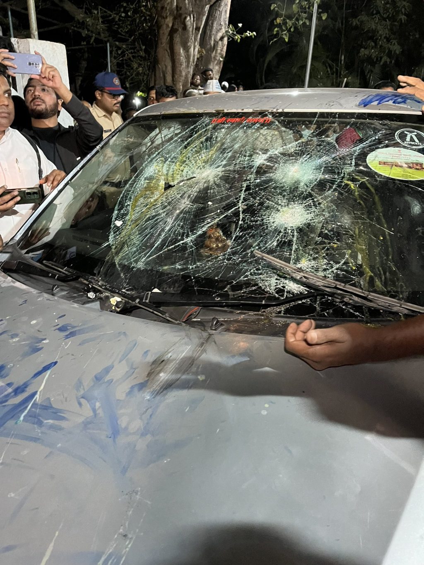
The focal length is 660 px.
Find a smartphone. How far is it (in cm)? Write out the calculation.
Position in the image: (29, 195)
Endpoints: (5, 191), (43, 197)
Apparent span = sqrt((43 - 5)**2 + (197 - 191)**2) = 38 px
Real span ~ 15.1 cm
Depth = focal length * real span / apparent span = 660 * 15.1 / 38 = 262.3 cm
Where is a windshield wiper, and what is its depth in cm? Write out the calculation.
Position in the image: (222, 300)
Endpoints: (142, 299), (324, 294)
Apparent span = sqrt((324 - 142)**2 + (299 - 294)**2) = 182 px
Real span ~ 48.7 cm
Depth = focal length * real span / apparent span = 660 * 48.7 / 182 = 176.6 cm
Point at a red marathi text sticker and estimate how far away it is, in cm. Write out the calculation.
Position in the image: (241, 120)
Endpoints: (212, 120), (270, 120)
Apparent span = 270 - 212 = 58 px
Real span ~ 19.0 cm
Depth = focal length * real span / apparent span = 660 * 19.0 / 58 = 216.2 cm
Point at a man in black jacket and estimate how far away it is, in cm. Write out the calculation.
Position in the image: (48, 123)
Endpoints: (35, 51), (78, 161)
Apparent span = sqrt((78 - 35)**2 + (161 - 51)**2) = 118 px
Real span ~ 51.5 cm
Depth = focal length * real span / apparent span = 660 * 51.5 / 118 = 288.1 cm
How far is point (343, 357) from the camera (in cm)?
156.8
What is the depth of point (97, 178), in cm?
225.9
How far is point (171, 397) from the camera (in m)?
1.560
